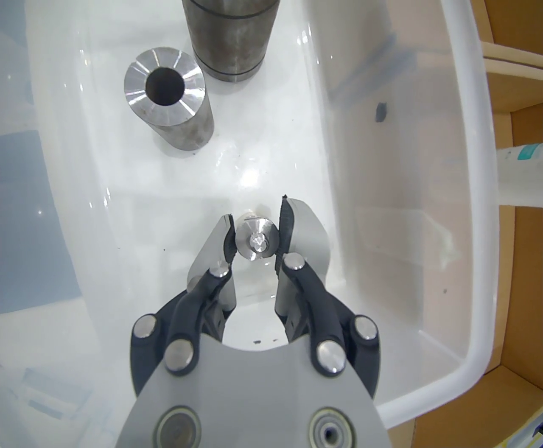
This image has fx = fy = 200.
(1) distance from camera to the darker cylinder at (x=232, y=39)? [cm]
Solution: 10.1 cm.
(2) Guess how far the surface at (x=360, y=40) is from the lens. [cm]
Solution: Approximately 10.9 cm.
(3) Given 30 cm, is the surface at (x=120, y=237) nearer the camera than that? Answer yes or no.
Solution: Yes
